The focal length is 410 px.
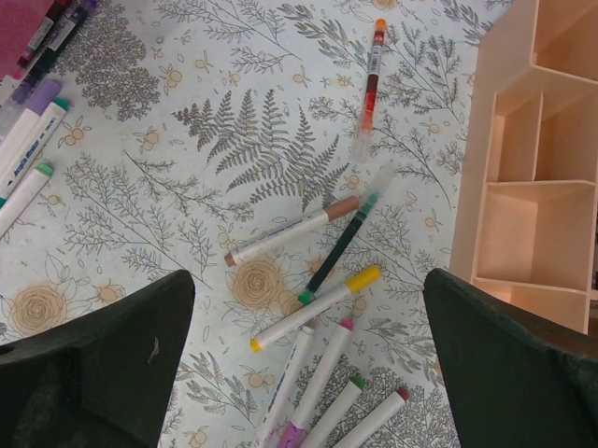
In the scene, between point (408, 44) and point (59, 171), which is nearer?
point (59, 171)

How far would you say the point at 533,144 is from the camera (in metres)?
0.32

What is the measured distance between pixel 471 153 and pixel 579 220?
10.7 centimetres

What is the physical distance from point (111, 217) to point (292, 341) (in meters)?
0.18

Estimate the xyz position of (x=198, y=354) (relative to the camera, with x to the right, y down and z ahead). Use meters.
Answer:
(-0.081, 0.105, 0.326)

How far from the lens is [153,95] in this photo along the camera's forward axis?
0.35 metres

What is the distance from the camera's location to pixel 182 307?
138 millimetres

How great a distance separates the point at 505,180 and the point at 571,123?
0.217 ft

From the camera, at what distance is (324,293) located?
344 mm

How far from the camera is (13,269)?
0.32m

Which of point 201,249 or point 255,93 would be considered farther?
point 255,93

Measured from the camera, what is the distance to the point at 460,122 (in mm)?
380

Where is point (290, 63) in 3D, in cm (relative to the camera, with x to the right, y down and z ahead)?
(-0.8, -14.8, 37.2)

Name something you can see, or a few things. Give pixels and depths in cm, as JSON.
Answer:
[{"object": "yellow-capped marker", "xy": [314, 306], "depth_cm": 33.2}]

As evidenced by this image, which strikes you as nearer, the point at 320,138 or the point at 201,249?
the point at 201,249

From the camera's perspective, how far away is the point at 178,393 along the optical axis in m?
0.32

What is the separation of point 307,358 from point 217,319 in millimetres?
81

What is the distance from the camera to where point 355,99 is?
1.225 feet
